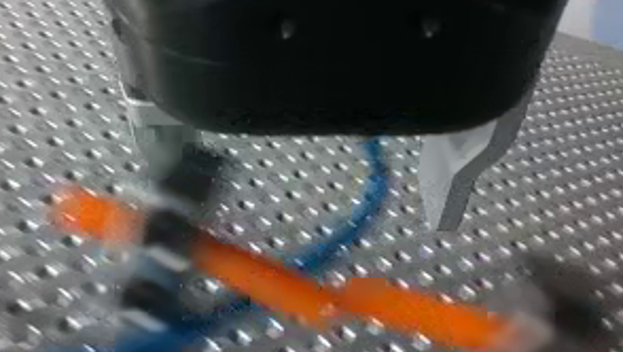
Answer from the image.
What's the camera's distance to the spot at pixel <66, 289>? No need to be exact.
0.24 m
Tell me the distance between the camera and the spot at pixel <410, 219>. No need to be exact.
0.34 m
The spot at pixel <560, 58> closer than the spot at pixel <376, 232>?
No
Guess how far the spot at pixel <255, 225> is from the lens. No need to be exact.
0.31 m
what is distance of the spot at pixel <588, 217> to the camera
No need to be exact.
0.39 m
